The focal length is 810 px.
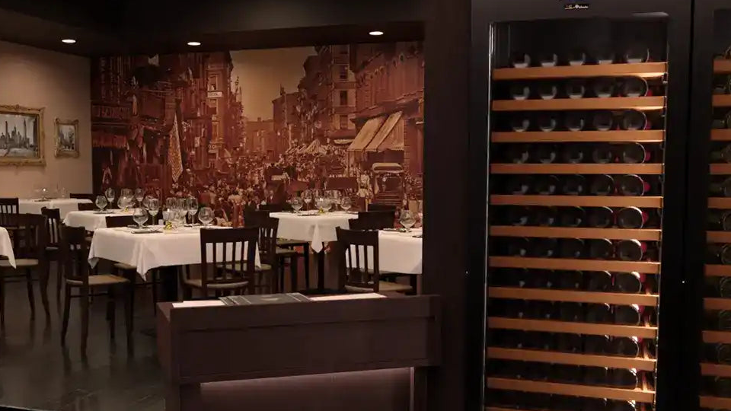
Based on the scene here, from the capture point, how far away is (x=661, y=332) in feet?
9.19

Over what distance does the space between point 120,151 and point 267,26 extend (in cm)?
409

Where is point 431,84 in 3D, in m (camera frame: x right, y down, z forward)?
(0.23, -0.44, 2.95)

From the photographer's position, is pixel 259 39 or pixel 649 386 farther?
pixel 259 39

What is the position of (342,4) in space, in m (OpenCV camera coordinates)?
(-0.28, -2.34, 9.53)

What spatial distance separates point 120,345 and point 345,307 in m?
3.64

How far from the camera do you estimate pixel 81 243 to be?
226 inches

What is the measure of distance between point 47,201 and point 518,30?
921 centimetres

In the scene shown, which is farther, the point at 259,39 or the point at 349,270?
the point at 259,39

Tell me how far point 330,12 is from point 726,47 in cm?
715

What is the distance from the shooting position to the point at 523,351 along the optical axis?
115 inches

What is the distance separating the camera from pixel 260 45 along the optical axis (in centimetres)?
1129

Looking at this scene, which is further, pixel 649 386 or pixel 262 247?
pixel 262 247

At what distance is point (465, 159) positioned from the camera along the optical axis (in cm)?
292

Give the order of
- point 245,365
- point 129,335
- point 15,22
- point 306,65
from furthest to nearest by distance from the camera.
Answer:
1. point 306,65
2. point 15,22
3. point 129,335
4. point 245,365

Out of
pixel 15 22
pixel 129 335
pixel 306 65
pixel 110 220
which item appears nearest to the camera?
pixel 129 335

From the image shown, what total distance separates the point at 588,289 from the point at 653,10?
0.98 m

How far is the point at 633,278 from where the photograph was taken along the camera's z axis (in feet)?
9.51

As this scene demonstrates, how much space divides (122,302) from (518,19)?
608 centimetres

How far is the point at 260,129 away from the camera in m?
11.7

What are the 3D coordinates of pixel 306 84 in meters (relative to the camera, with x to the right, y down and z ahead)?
(-0.84, -1.72, 11.49)

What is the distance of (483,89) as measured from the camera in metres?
2.85

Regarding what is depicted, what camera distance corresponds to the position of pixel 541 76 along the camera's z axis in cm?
287
